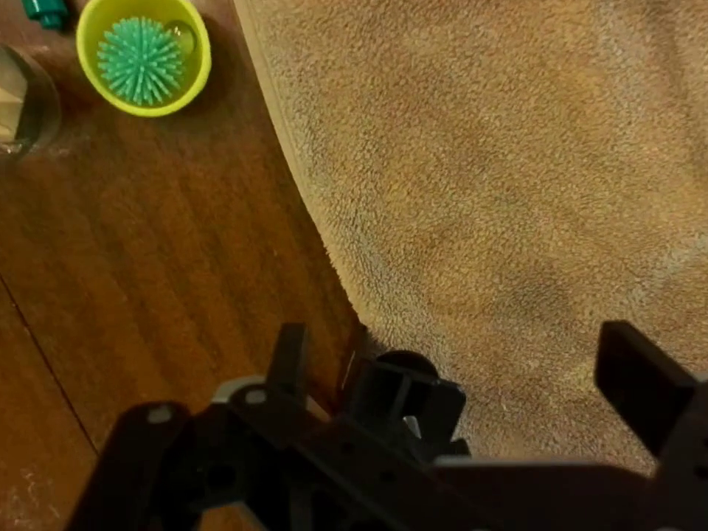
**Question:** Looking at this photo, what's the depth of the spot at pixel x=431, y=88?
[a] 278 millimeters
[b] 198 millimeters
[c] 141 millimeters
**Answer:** a

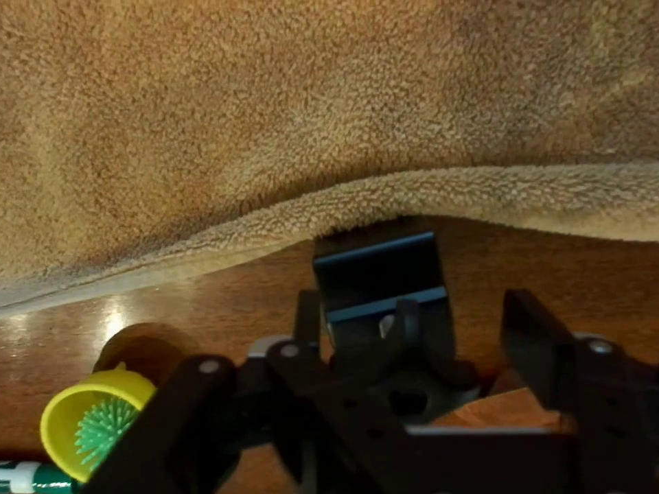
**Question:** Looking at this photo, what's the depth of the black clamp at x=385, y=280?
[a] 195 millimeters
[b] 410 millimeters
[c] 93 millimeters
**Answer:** a

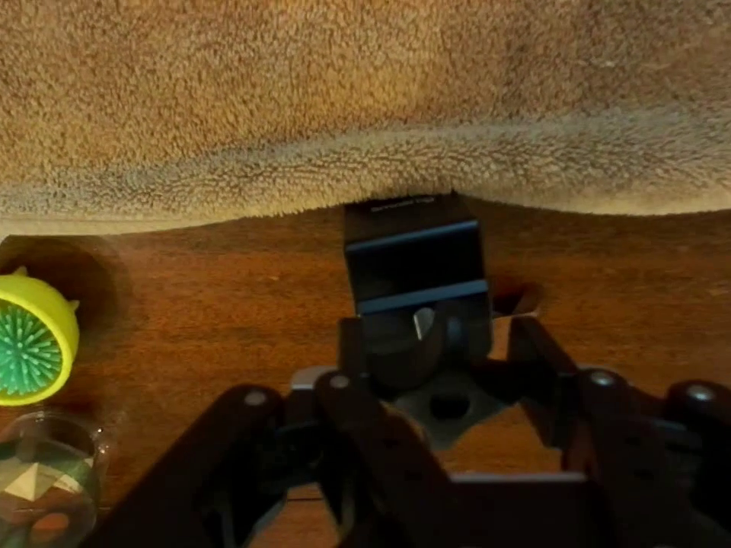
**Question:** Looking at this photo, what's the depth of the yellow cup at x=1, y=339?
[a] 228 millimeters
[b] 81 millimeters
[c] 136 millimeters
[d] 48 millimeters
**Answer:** a

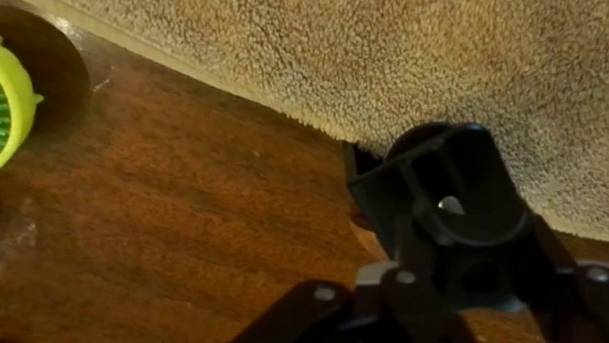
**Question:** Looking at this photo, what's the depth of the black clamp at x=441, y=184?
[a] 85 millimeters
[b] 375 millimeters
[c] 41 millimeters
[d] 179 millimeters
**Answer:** d

